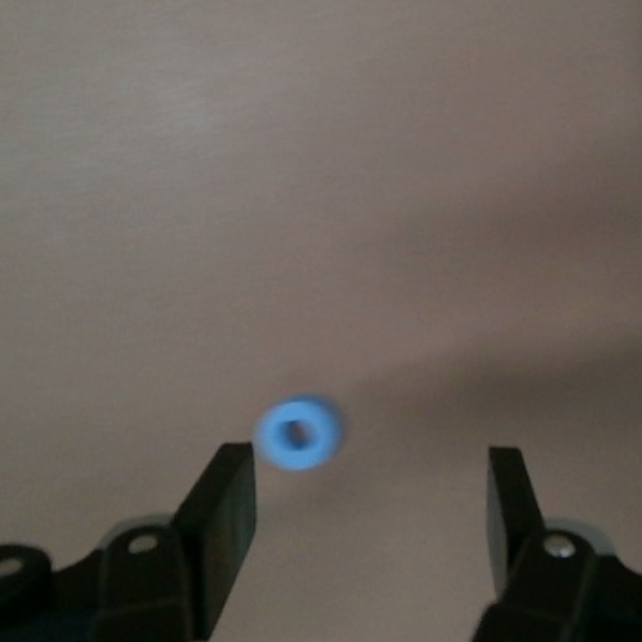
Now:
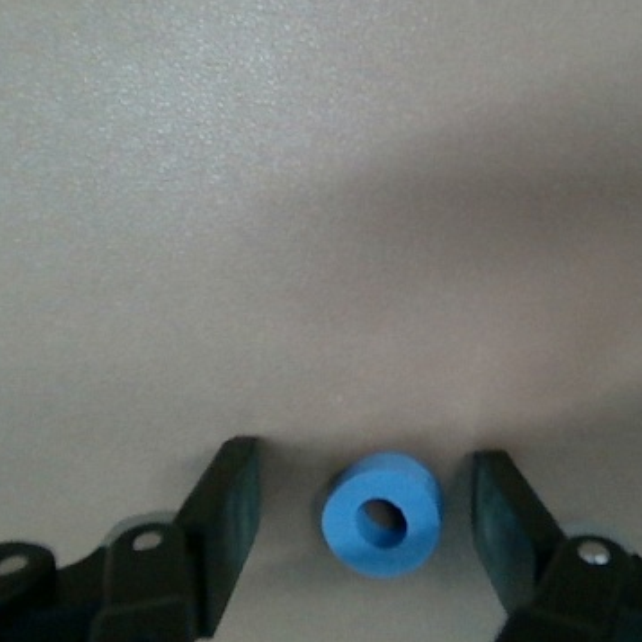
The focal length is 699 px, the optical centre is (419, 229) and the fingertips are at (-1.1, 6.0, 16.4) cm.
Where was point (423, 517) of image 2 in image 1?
[323, 430]
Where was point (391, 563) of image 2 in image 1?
[303, 459]
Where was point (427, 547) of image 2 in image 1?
[328, 451]
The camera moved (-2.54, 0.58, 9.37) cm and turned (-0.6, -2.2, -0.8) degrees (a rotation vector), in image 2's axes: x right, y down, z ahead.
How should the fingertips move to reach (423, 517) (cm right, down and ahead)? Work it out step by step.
Same point in image 1: (323, 430)
Lens distortion: small
With the camera's turn undone = (323, 430) rotated by (0.6, 2.2, 0.8) degrees = (348, 420)
Disparity in y = 420 - 517 = -97 px
Pixels from centre = 420 - 229 = 191 px
Depth = (focal length * move down - pixels from centre * move ahead) / disparity = (699 * 0.58 - 191 * 9.37) / (-97) = (405.42 - 1789.67) / (-97) = -1384.25 / (-97) = 14.3 cm
Right of the camera = (x - centre x) * depth / focal length = (423 - 419) * 14.3 / 699 = 0.1 cm
Down from the camera = (y - centre y) * depth / focal length = (517 - 229) * 14.3 / 699 = 5.9 cm
From the fingertips = (right, down, depth) - fingertips = (0.1, 5.9, 14.3) - (-1.1, 6.0, 16.4) = (1.2, -0.1, -2.1) cm
Would the fingertips close on that exact spot? yes
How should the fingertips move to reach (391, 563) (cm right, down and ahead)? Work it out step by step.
Same point in image 1: (303, 459)
Lens distortion: small
With the camera's turn undone = (303, 459) rotated by (0.6, 2.2, 0.8) degrees = (328, 448)
Disparity in y = 448 - 563 = -115 px
Pixels from centre = 448 - 229 = 219 px
Depth = (focal length * move down - pixels from centre * move ahead) / disparity = (699 * 0.58 - 219 * 9.37) / (-115) = (405.42 - 2052.03) / (-115) = -1646.61 / (-115) = 14.3 cm
Right of the camera = (x - centre x) * depth / focal length = (391 - 419) * 14.3 / 699 = -0.6 cm
Down from the camera = (y - centre y) * depth / focal length = (563 - 229) * 14.3 / 699 = 6.8 cm
From the fingertips = (right, down, depth) - fingertips = (-0.6, 6.8, 14.3) - (-1.1, 6.0, 16.4) = (0.5, 0.8, -2.1) cm
Would the fingertips close on that exact spot? yes
